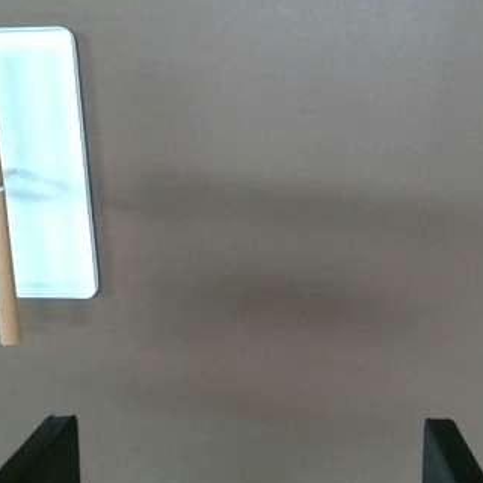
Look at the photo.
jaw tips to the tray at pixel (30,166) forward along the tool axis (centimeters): 36
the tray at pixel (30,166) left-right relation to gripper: left
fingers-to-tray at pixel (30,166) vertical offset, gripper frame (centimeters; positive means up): +7
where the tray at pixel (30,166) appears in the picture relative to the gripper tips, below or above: above
